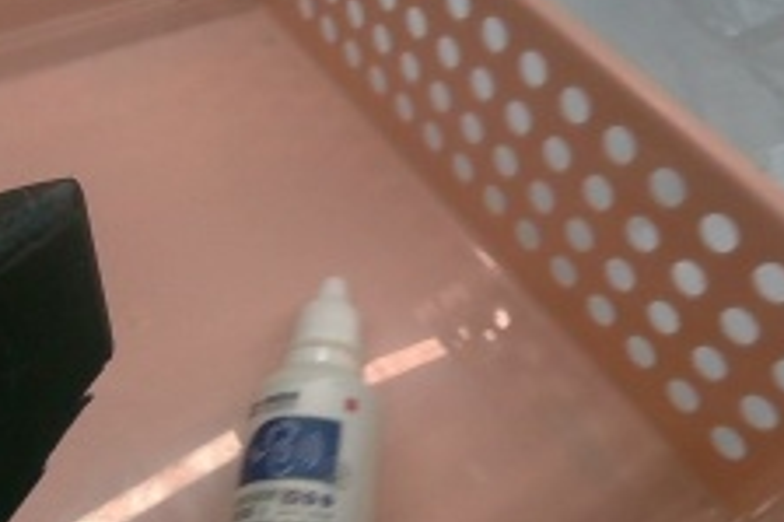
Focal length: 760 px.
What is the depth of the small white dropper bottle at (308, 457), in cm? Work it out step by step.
Real span ≈ 2.7 cm
Endpoints: (244, 453), (373, 461)
Span in pixels = sqrt((373 - 244)^2 + (461 - 453)^2) = 129 px
Distance from the camera = focal length * real span / span in pixels = 760 * 2.7 / 129 = 15.9 cm
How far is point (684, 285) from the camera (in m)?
0.172
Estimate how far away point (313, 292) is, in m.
0.218
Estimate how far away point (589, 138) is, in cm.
17.7
